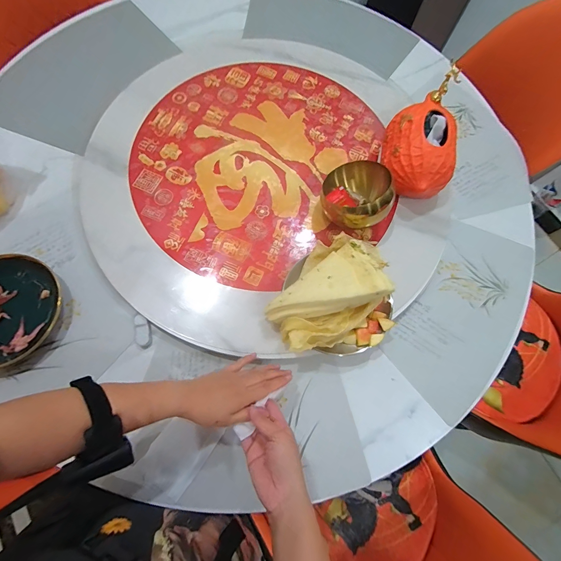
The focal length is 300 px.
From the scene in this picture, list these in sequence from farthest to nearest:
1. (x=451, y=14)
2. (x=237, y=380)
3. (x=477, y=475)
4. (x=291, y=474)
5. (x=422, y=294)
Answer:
1. (x=451, y=14)
2. (x=477, y=475)
3. (x=422, y=294)
4. (x=237, y=380)
5. (x=291, y=474)

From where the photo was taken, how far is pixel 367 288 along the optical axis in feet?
1.563

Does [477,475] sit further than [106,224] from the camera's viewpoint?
Yes

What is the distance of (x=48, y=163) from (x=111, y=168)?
15.1 cm

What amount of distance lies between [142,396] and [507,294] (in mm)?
719

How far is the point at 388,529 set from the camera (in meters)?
0.732

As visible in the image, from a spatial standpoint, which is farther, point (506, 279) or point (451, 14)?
point (451, 14)

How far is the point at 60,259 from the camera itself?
58.6 centimetres

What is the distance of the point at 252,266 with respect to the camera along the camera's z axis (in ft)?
1.896

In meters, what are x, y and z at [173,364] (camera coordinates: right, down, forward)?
(-0.192, 0.151, 0.544)

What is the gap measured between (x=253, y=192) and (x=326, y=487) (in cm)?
55.8

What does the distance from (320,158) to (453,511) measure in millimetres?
860

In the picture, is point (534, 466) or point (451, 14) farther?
point (451, 14)

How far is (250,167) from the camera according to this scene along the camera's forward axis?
64.6 cm

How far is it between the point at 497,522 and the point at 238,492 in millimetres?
537

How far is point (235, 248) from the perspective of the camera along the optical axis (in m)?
0.585

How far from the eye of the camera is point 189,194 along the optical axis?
0.615 m

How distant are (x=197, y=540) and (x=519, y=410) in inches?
35.59

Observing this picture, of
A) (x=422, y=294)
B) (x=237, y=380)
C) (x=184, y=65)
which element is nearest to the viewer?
(x=237, y=380)

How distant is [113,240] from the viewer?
0.573 meters

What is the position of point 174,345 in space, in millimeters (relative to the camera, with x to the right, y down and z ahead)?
(-194, 119, 552)

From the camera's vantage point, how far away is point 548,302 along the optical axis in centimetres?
96.7

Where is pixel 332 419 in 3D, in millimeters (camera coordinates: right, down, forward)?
(93, 246, 534)
